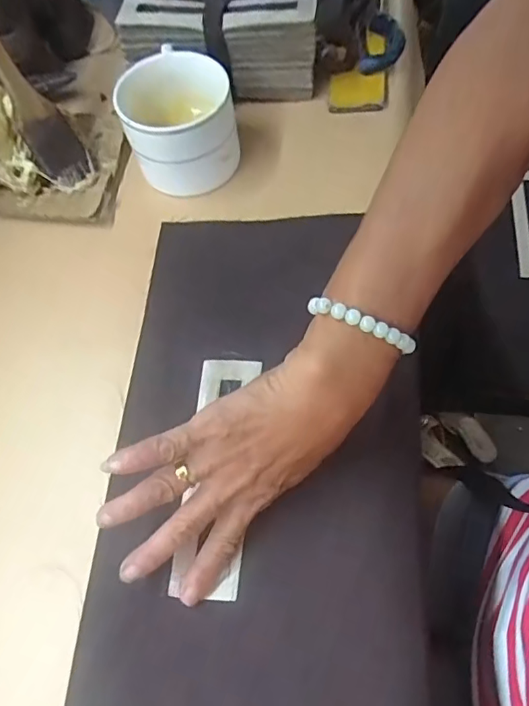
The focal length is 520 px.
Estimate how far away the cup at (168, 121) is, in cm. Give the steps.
Edge pixels: (170, 46), (170, 196)
True span ≈ 11.8 cm
Apparent span = 196 - 46 = 150 px
Depth = focal length · true span / apparent span = 520 · 11.8 / 150 = 40.9 cm
